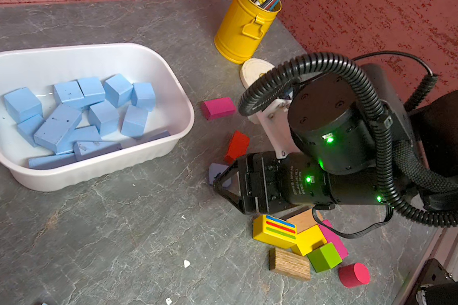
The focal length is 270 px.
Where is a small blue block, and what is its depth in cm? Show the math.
Location: (23, 105)
Edge pixels: (18, 88), (27, 118)
Apparent span = sqrt((27 - 18)^2 + (118 - 88)^2) = 31 px
Real span: about 3.7 cm
Depth = focal length * real span / apparent span = 270 * 3.7 / 31 = 32.2 cm
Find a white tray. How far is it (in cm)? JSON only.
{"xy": [37, 68], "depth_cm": 35.1}
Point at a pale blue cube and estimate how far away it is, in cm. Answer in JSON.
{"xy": [144, 97], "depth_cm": 40.9}
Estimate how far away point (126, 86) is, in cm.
40.6
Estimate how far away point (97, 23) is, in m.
0.490
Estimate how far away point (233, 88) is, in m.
0.544
